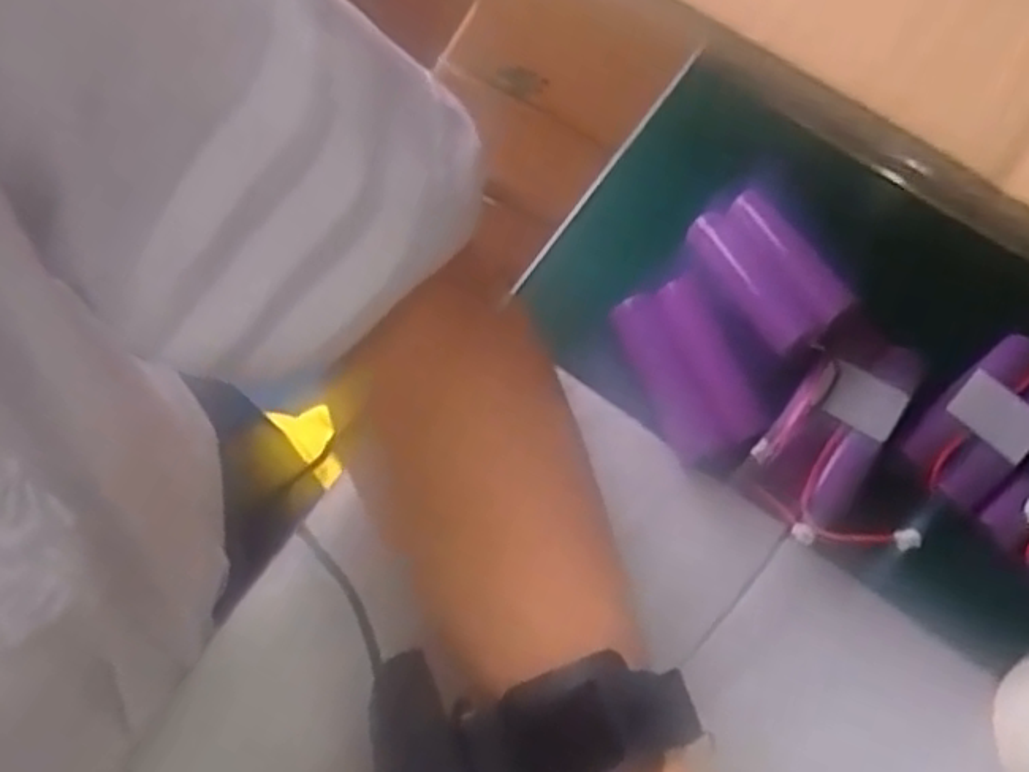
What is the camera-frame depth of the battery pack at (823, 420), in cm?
33.6
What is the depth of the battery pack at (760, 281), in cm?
35.0
